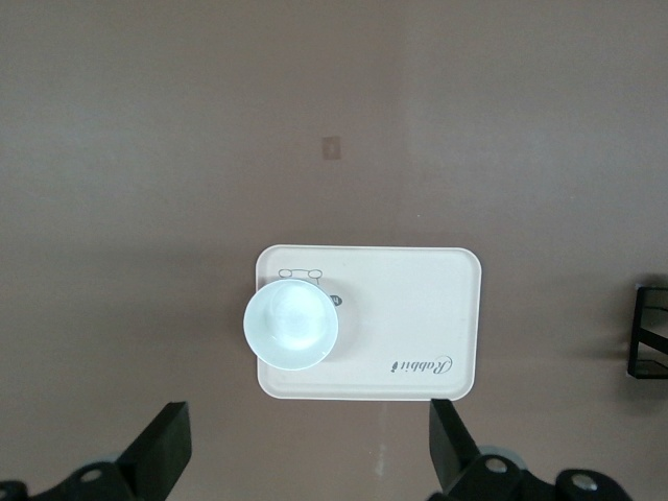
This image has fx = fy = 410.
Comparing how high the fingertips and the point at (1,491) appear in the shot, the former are higher.
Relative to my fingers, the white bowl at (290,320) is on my left.
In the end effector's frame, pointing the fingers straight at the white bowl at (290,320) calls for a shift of 54 mm to the left and 62 mm down.
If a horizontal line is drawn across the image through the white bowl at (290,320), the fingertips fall below it.
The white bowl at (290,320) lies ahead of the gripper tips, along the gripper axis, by 384 mm.
